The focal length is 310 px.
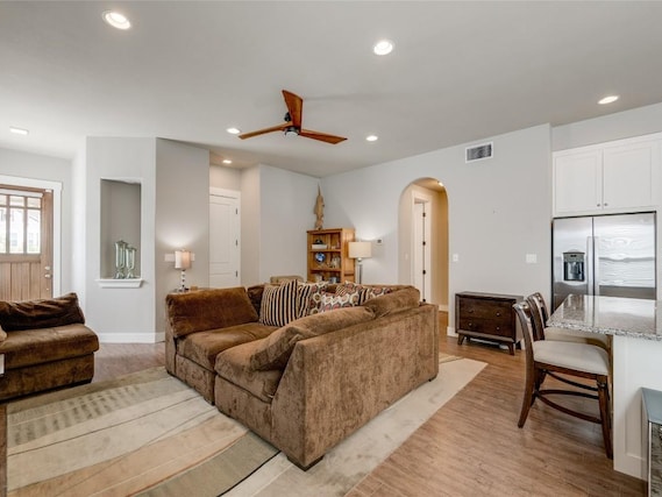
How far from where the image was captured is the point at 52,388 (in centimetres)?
282

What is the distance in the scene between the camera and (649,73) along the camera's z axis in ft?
9.62

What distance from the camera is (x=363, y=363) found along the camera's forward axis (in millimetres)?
2188

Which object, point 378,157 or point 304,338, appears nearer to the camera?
point 304,338

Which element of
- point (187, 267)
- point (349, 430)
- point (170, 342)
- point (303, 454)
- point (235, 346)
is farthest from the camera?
point (187, 267)

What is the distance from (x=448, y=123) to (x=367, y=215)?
2353 millimetres

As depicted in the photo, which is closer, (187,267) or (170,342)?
(170,342)

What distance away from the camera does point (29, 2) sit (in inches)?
78.5

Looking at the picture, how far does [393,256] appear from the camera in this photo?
5638mm

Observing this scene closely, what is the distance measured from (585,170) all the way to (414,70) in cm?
266

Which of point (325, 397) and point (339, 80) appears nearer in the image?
point (325, 397)

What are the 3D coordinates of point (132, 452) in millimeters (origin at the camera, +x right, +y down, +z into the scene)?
(-1270, 1298, 1961)

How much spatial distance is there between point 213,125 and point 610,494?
4737mm

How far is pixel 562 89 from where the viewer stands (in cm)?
317

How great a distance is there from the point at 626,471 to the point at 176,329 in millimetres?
3346

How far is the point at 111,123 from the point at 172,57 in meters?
2.03

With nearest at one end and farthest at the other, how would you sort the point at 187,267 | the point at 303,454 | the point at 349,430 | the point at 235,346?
the point at 303,454 < the point at 349,430 < the point at 235,346 < the point at 187,267

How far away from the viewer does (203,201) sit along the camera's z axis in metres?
4.99

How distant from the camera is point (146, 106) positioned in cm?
345

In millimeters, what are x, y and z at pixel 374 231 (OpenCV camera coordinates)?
(808, -329, 5914)

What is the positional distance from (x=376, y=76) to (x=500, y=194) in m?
2.64

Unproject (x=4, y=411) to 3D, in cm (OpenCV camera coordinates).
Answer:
(-262, 131, 245)

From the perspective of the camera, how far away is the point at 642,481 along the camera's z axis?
1.74 meters
